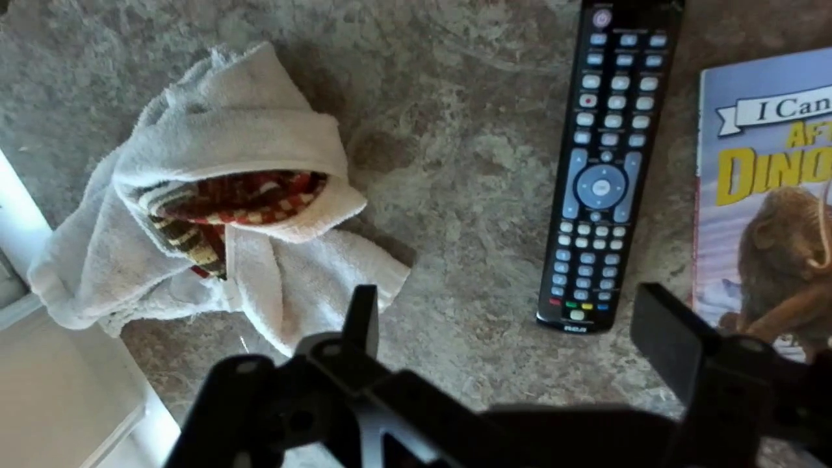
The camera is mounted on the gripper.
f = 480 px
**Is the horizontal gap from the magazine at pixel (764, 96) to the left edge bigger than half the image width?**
yes

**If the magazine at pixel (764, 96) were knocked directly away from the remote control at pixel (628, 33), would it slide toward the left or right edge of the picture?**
right

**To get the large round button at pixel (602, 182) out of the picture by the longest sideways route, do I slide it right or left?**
left

